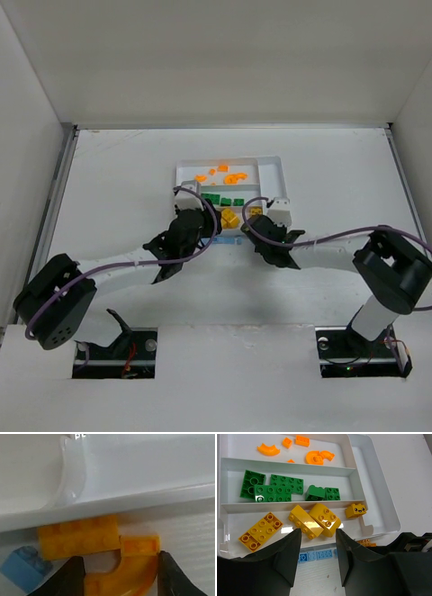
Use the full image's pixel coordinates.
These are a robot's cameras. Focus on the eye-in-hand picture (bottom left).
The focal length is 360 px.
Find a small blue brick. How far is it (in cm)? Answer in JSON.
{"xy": [23, 566], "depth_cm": 13.8}
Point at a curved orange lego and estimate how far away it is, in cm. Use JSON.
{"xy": [125, 584], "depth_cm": 14.6}
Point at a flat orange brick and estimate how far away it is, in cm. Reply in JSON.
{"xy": [80, 539], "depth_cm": 14.1}
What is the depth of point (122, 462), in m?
0.145
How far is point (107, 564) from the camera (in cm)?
14.9
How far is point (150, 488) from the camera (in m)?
0.146
